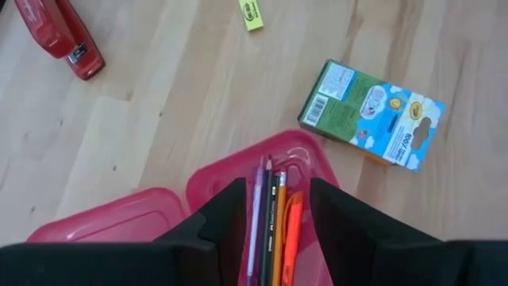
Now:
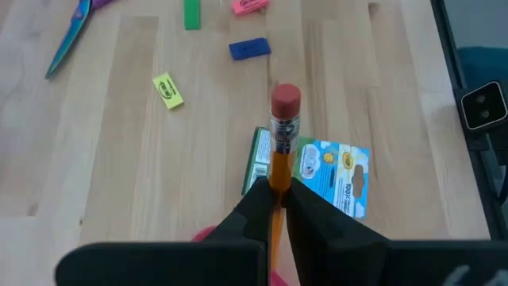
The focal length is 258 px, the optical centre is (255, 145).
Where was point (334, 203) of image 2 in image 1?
[387, 149]
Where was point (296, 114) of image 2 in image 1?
moved
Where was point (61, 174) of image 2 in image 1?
[152, 72]
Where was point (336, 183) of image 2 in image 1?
[395, 130]
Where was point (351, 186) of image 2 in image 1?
[411, 136]
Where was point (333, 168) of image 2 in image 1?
[397, 114]
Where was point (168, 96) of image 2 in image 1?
[250, 18]
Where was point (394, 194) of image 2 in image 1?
[460, 161]
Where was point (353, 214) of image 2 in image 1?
[405, 164]
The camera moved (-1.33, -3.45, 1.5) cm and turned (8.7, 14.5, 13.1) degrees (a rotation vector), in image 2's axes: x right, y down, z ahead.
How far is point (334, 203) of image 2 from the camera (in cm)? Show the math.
In image 1: (387, 149)
Lens distortion: small
With the camera's turn undone = (387, 149) rotated by (-8.7, -14.5, -13.1) degrees = (316, 166)
Disparity in y = 166 - 203 = -37 px
Pixels from centre = 166 - 145 = 21 px
Depth = (focal length * move down - pixels from centre * move ahead) / disparity = (258 * (-3.45) - 21 * 1.5) / (-37) = (-890.1 - 31.5) / (-37) = -921.6 / (-37) = 24.9 cm
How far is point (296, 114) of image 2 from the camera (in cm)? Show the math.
In image 1: it moved, so can't triangulate
Depth by eye ~ 7.4 cm
